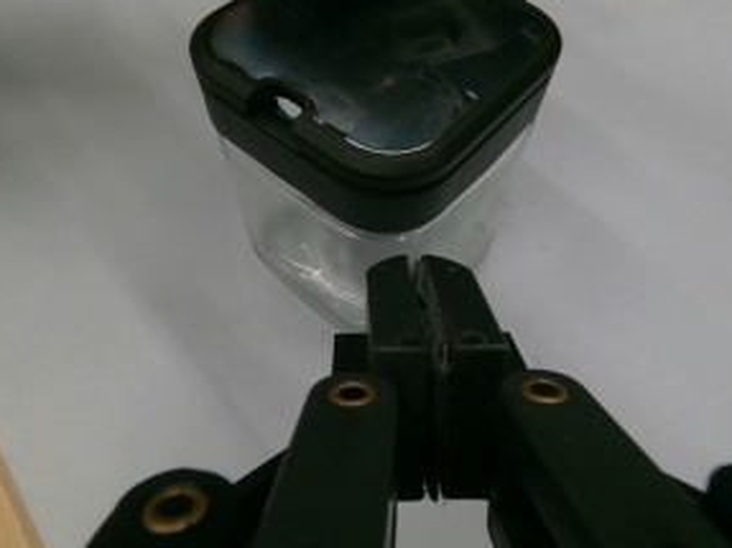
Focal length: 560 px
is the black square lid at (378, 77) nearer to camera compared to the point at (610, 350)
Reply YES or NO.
YES

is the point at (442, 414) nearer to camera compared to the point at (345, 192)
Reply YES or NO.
YES

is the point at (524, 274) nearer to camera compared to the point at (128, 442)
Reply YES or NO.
NO

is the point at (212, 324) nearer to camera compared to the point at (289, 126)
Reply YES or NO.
NO

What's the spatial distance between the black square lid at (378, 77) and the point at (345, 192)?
30 millimeters

